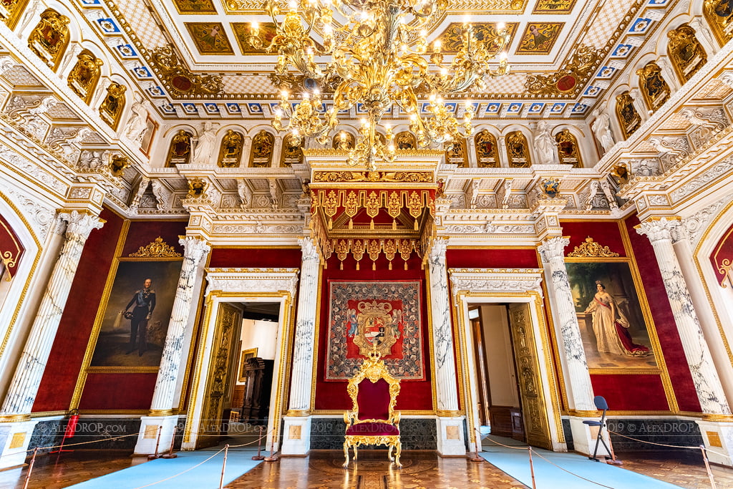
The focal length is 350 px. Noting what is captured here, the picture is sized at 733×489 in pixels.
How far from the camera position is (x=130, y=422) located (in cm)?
614

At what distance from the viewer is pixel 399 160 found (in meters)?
5.41

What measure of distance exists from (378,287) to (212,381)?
3651 mm

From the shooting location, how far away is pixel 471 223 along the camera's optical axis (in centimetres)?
734

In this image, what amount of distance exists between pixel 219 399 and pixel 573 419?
653cm

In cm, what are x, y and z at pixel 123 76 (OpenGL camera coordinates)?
(-454, 314, -656)

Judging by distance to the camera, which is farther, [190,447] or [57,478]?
[190,447]

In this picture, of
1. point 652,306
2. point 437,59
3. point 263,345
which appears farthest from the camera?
point 263,345

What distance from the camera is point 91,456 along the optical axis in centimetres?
537

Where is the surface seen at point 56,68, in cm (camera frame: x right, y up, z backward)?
(-466, 265, -528)

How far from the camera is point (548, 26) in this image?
6.18 metres

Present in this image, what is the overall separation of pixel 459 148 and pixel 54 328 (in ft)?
26.5

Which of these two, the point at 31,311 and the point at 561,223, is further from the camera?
the point at 561,223

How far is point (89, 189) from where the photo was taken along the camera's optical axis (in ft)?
20.4

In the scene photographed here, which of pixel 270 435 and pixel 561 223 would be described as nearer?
pixel 270 435

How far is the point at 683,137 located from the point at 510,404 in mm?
6502

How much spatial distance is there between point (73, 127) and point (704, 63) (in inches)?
390

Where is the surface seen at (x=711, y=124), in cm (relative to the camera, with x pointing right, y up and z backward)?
(532, 186, -542)

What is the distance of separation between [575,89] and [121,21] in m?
8.43

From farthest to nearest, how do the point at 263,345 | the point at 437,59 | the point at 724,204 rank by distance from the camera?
the point at 263,345 → the point at 724,204 → the point at 437,59

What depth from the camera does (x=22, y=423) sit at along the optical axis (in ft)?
16.6

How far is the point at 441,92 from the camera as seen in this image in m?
3.69

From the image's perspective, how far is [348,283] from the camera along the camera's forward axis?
23.2 feet
